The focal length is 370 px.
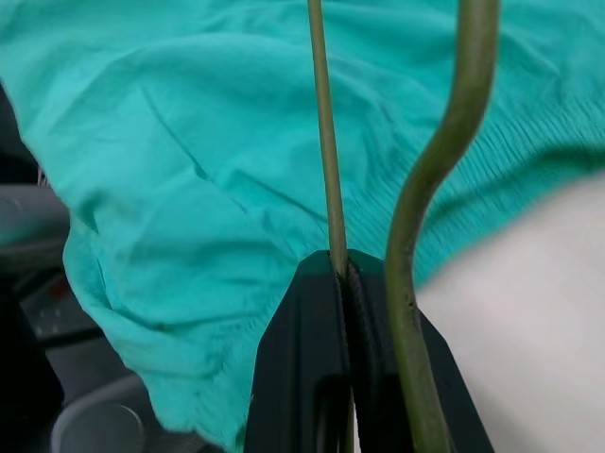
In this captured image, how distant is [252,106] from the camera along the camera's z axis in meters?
0.18

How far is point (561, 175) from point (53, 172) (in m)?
0.25

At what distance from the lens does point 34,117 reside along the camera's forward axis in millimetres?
214

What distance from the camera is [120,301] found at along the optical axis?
177 mm

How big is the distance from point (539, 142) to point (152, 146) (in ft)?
0.58

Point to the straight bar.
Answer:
(327, 141)

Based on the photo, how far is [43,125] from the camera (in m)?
0.21

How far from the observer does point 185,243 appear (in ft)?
0.53

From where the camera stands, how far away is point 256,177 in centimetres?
16.7

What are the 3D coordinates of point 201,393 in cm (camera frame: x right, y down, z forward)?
(-3.7, 6.5, 14.4)

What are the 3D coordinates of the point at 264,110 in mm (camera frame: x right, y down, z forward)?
(-16, -56, 180)

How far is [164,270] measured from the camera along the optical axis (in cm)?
16.6

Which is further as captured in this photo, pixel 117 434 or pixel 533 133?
pixel 117 434

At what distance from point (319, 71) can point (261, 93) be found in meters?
0.09

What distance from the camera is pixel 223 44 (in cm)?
19.2

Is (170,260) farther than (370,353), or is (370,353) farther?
(170,260)
